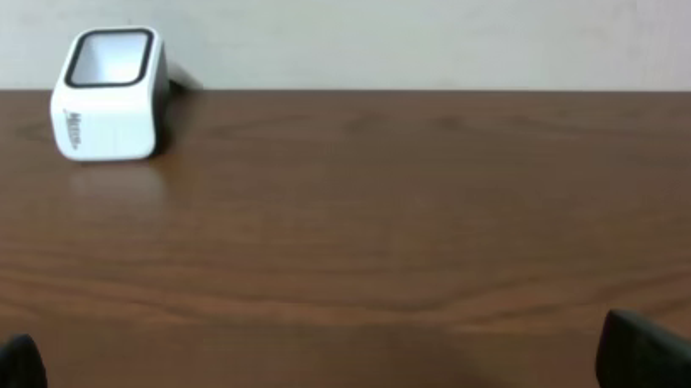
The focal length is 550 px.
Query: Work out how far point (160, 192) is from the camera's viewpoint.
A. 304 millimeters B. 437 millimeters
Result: B
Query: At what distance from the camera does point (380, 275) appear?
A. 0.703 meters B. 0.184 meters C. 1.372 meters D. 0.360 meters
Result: D
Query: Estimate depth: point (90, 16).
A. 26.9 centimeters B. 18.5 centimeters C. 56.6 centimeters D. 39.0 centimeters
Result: C
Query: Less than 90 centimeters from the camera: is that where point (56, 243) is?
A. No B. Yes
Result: B
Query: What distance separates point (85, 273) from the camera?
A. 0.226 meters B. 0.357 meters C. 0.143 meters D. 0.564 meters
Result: B
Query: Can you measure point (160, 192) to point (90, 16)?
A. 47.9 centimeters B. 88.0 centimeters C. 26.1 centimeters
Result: C
